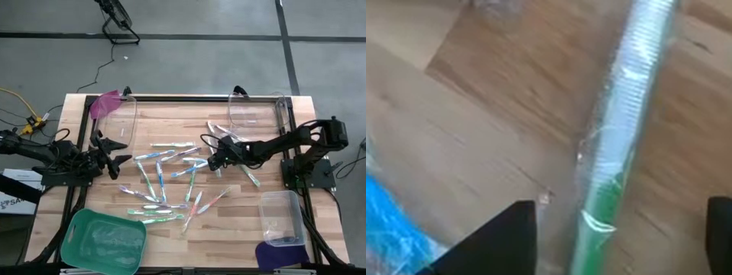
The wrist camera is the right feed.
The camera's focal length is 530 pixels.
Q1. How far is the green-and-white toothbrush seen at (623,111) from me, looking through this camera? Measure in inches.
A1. about 4.7 inches

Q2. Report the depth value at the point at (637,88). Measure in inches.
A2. about 4.7 inches

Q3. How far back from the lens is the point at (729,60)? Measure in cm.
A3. about 11.6 centimeters

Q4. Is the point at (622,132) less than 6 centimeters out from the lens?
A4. no

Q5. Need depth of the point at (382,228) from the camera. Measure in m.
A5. about 0.130 meters

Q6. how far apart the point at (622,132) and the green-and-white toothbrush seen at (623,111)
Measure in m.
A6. about 0.005 meters

